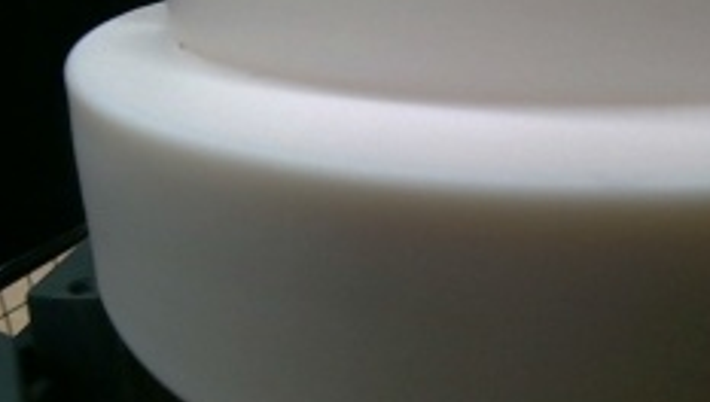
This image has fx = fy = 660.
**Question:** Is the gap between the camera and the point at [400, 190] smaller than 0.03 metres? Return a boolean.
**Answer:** False

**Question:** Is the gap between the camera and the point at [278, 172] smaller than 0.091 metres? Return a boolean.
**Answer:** True

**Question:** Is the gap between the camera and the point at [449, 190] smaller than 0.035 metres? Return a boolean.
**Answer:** False

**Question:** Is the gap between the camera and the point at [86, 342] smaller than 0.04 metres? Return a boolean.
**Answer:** False

